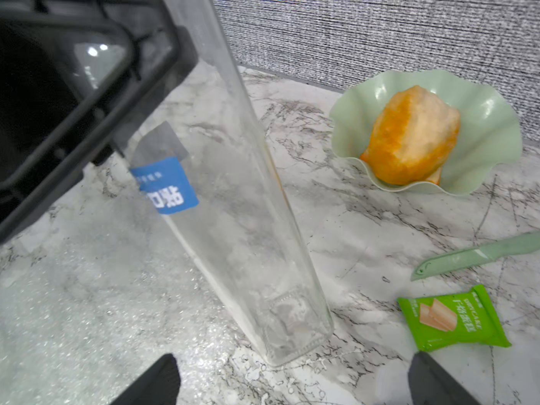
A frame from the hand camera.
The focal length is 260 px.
The left-right offset of the bubble wrap seen at (x=71, y=300) with respect to the end effector is 0.288 m to the left.
Projected onto the approach axis, the distance from the fingertips to the bubble wrap seen at (x=71, y=300) comes to 0.194 m.
